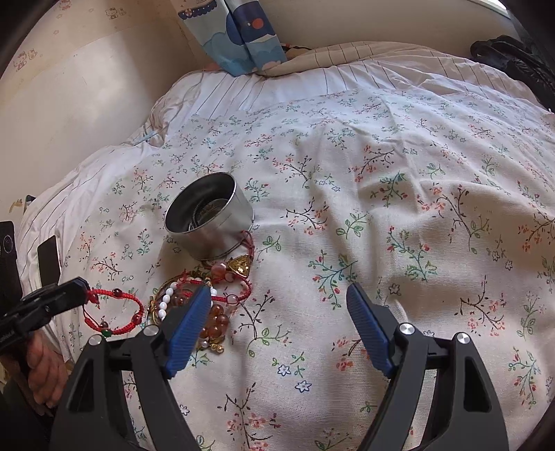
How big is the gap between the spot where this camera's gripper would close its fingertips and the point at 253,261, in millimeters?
82

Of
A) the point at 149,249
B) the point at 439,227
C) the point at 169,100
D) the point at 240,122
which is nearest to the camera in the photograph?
the point at 439,227

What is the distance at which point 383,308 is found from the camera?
85 mm

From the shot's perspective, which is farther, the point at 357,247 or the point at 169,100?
the point at 169,100

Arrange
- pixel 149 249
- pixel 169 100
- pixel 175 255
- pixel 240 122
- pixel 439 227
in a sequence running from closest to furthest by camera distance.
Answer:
pixel 439 227 < pixel 175 255 < pixel 149 249 < pixel 240 122 < pixel 169 100

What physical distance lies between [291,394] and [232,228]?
0.536ft

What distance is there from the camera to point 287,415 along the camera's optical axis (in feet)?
0.309

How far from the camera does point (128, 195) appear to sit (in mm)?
376

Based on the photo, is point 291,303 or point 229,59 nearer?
point 291,303

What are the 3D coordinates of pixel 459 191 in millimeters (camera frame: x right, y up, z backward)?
(159, 37, -135)

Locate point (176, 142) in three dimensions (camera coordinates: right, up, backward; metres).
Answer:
(-0.291, 0.257, -0.522)

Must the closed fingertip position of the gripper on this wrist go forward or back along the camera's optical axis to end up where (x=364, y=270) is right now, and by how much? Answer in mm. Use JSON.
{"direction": "forward", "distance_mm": 31}

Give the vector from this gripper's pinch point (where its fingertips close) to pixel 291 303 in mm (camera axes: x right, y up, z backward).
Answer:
(9, -19, -35)

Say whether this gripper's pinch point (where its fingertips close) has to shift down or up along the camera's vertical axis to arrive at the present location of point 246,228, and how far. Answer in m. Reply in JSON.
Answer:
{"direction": "up", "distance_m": 0.042}

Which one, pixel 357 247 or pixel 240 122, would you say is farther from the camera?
pixel 240 122

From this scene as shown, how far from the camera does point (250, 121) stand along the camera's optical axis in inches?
18.82

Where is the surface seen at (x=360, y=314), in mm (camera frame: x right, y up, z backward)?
(39, -39, -92)

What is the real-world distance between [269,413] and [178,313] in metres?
0.086

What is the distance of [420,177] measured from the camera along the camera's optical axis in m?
0.171

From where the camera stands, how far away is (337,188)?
0.231 metres

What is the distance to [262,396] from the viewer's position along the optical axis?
0.350ft

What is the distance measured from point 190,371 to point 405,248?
7.85 inches

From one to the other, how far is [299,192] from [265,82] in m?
0.695

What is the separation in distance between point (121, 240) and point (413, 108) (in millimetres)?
553

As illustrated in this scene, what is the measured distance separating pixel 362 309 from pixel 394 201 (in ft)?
0.433

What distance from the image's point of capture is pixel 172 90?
25.61 inches

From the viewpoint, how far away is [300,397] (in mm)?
103
